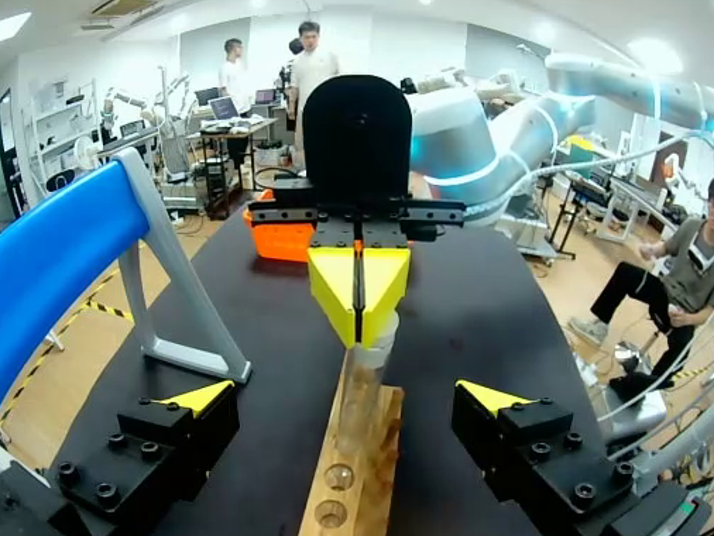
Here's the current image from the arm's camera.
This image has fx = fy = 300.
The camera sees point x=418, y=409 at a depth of 12.3 in.
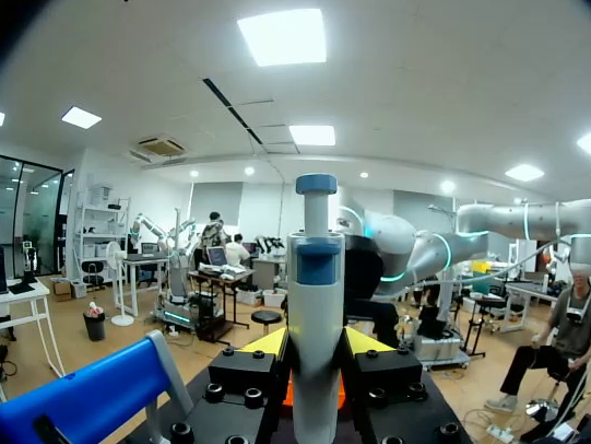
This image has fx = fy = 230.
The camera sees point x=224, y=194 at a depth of 218.4 in.
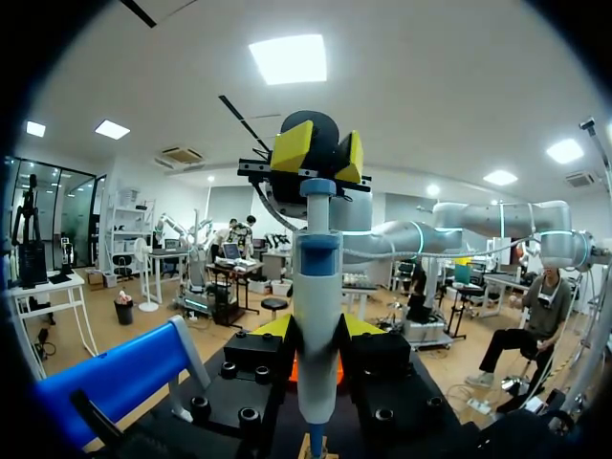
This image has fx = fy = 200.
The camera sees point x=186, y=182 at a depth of 193.0 in.
